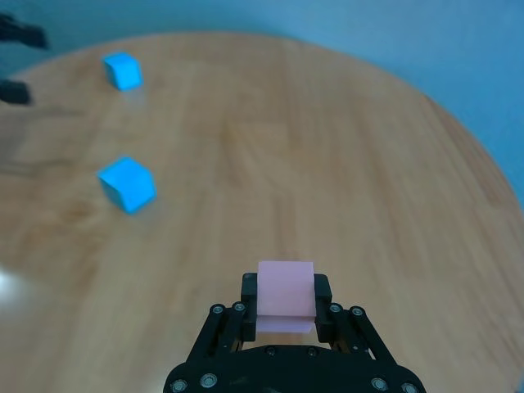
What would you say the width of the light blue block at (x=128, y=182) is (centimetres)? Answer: 4.2 cm
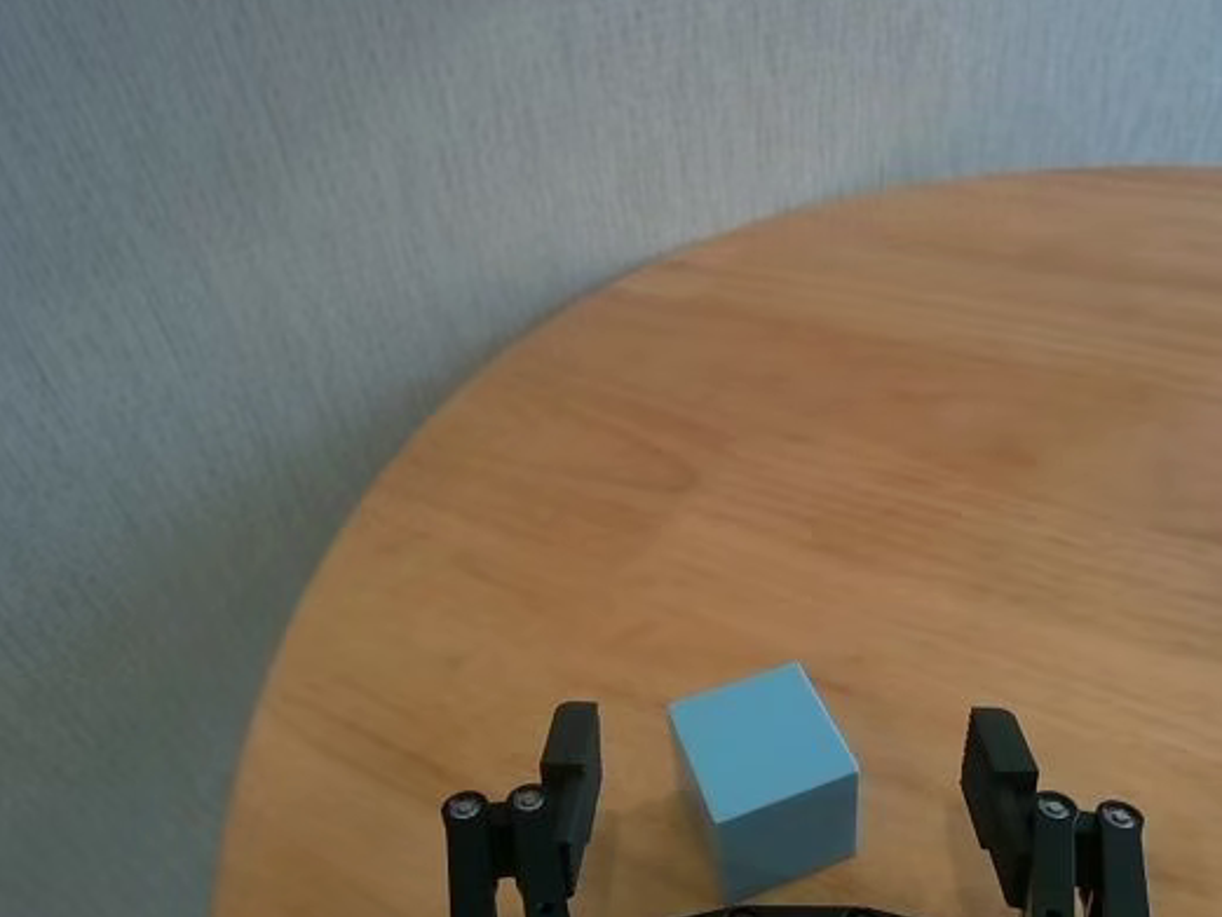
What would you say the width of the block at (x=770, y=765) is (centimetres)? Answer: 3.1 cm
